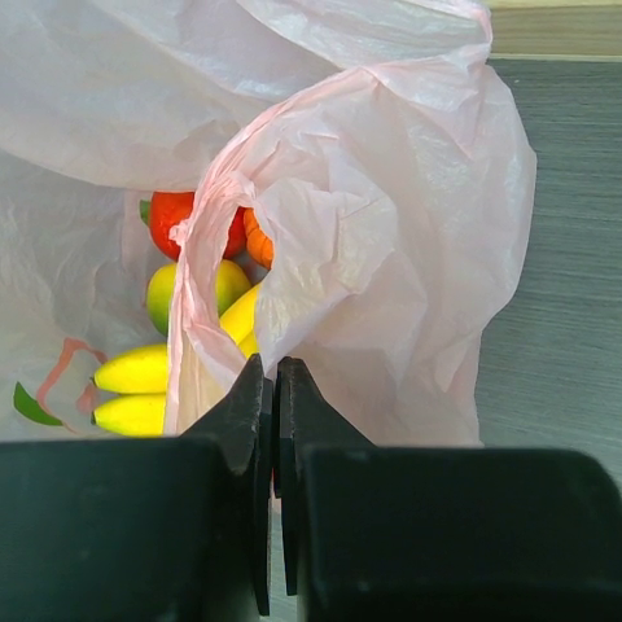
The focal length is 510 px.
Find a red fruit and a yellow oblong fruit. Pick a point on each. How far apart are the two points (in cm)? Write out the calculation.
Red fruit: at (171, 207), depth: about 36.1 cm
Yellow oblong fruit: at (139, 369), depth: about 34.0 cm
Difference in the image plane: about 11.4 cm
Depth difference = 36.1 - 34.0 = 2.1 cm
Total distance = sqrt(difference in the image plane^2 + depth difference^2) = sqrt(11.4^2 + 2.1^2) = 11.6 cm
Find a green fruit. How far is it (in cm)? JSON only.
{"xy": [231, 279], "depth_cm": 35.6}
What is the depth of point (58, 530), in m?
0.031
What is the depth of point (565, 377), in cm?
31.2
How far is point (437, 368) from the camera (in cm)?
17.8
